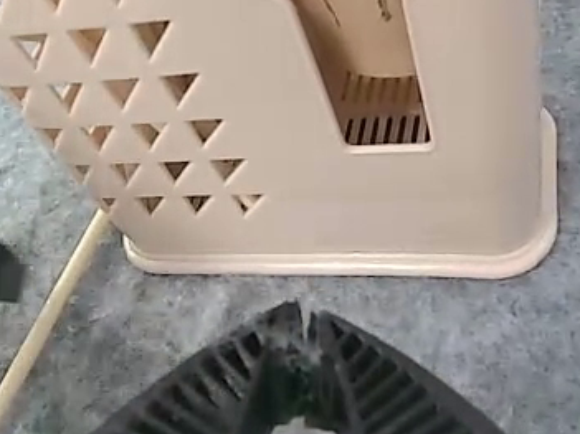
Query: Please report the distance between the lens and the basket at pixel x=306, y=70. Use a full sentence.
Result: The estimated depth of the basket at pixel x=306, y=70 from the camera is 17.4 centimetres.
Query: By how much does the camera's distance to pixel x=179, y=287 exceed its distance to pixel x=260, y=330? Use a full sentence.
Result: Pixel x=179, y=287 sits deeper in the scene than pixel x=260, y=330, by 13.5 centimetres.
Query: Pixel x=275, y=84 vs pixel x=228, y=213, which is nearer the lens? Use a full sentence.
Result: Of pixel x=275, y=84 and pixel x=228, y=213, the shallower in depth is pixel x=275, y=84.
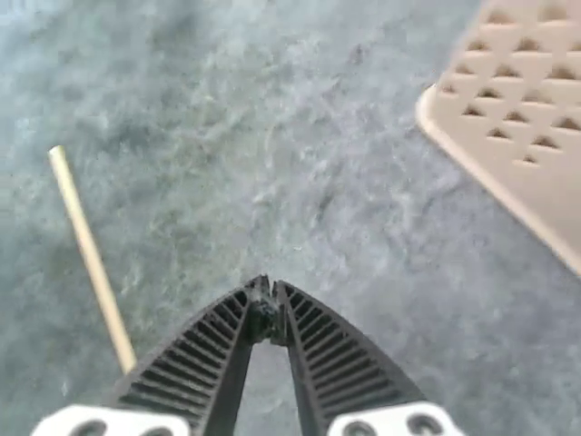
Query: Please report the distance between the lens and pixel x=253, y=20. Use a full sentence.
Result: The estimated depth of pixel x=253, y=20 from the camera is 24.1 centimetres.
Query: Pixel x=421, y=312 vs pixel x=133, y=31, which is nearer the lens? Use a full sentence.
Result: Of pixel x=421, y=312 and pixel x=133, y=31, the shallower in depth is pixel x=421, y=312.
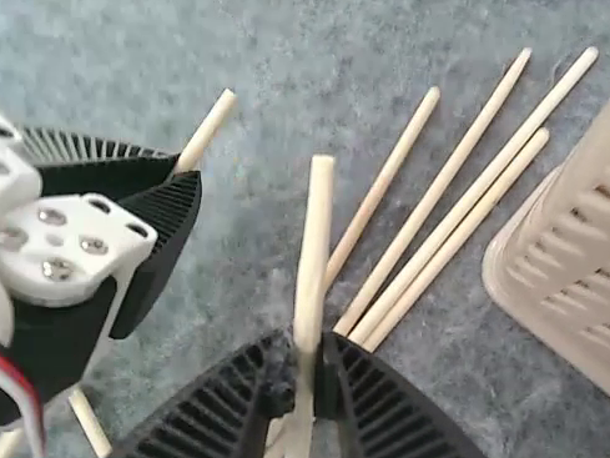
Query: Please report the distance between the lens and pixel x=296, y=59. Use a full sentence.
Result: The estimated depth of pixel x=296, y=59 from the camera is 27.5 centimetres.
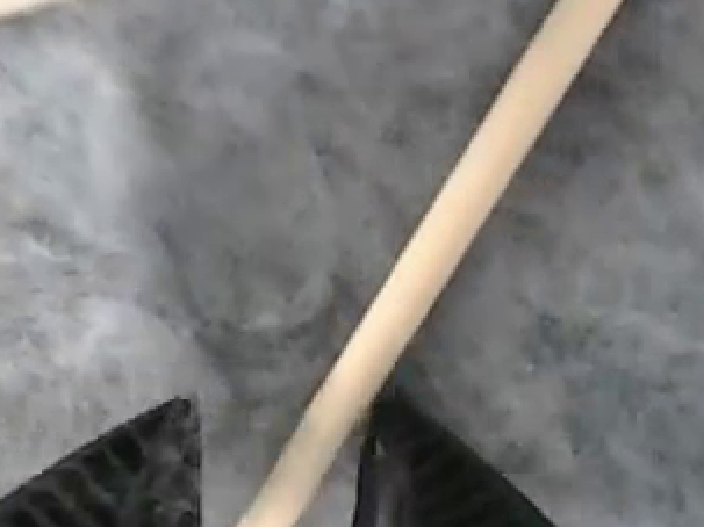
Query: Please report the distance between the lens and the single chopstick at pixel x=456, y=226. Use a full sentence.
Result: The estimated depth of the single chopstick at pixel x=456, y=226 from the camera is 12.2 centimetres.
